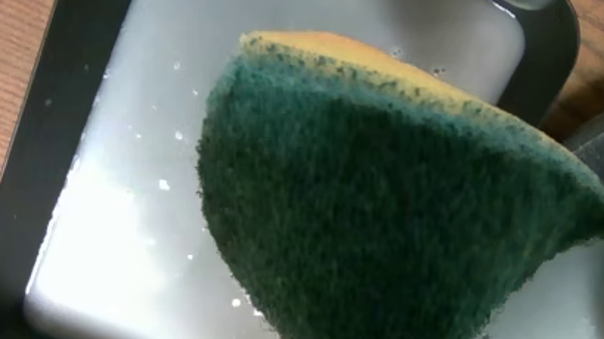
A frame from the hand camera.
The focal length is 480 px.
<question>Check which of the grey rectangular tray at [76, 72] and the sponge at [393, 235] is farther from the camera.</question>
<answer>The grey rectangular tray</answer>
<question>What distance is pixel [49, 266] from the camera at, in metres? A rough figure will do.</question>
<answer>0.26 m</answer>
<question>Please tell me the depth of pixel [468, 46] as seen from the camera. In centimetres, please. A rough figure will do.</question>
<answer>22 cm</answer>
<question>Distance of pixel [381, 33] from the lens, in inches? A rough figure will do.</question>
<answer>9 in</answer>
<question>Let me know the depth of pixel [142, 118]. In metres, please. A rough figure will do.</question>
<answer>0.24 m</answer>
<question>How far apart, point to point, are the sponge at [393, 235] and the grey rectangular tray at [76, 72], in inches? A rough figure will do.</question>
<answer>8 in</answer>
